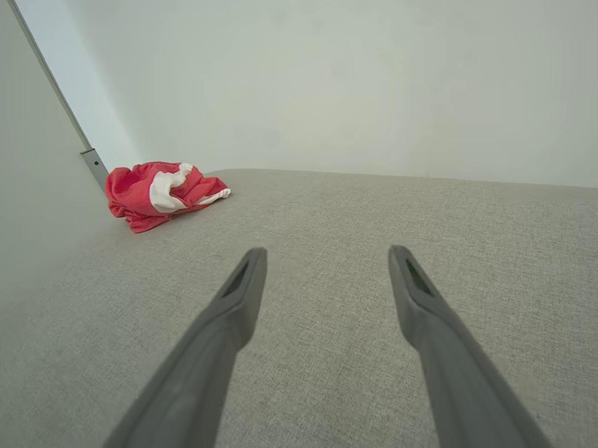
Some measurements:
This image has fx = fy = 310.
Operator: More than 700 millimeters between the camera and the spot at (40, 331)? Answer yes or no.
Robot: no
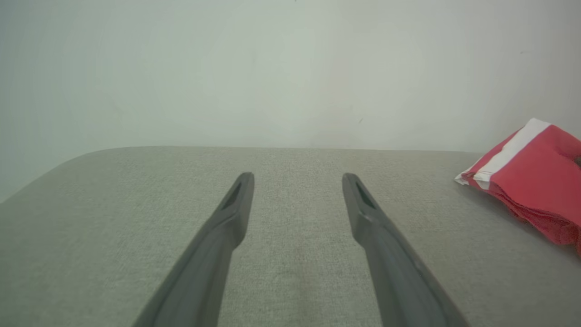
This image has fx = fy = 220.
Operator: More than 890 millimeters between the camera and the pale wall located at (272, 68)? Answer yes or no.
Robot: no
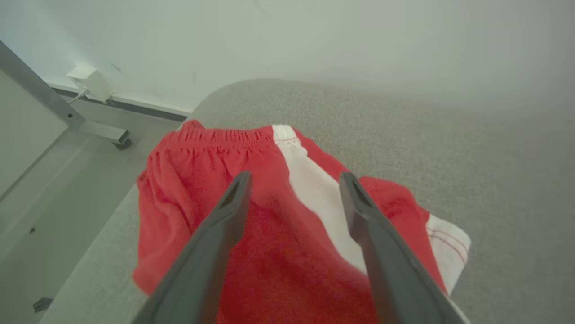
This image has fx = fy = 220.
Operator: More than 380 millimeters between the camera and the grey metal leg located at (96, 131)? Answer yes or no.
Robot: yes
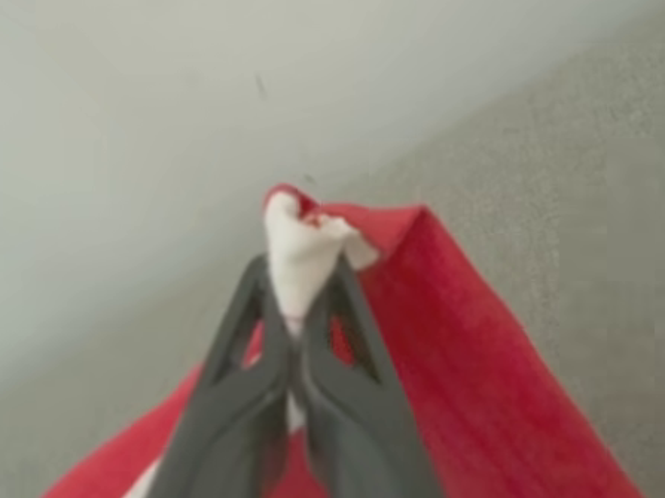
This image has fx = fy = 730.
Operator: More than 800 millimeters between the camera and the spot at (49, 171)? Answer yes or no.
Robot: no
